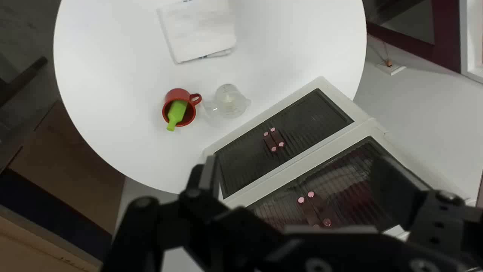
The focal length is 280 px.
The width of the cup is 12cm.
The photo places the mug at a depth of 80cm.
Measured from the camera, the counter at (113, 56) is 73cm away.
